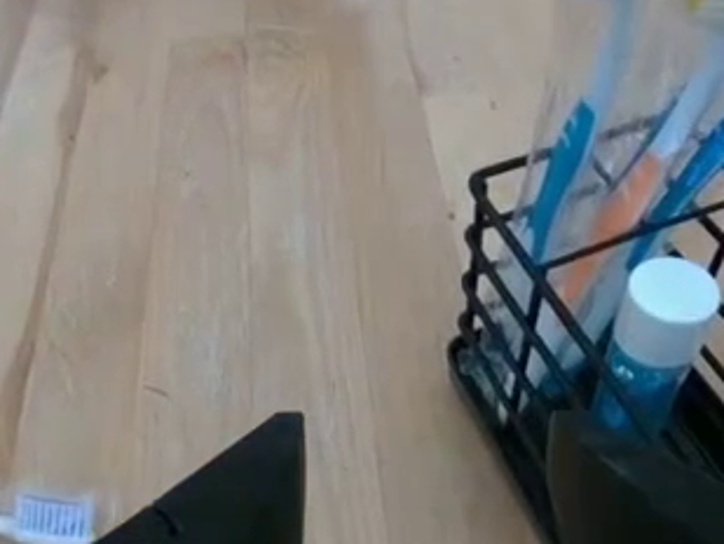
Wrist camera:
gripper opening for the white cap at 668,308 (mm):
20
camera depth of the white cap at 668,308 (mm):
190
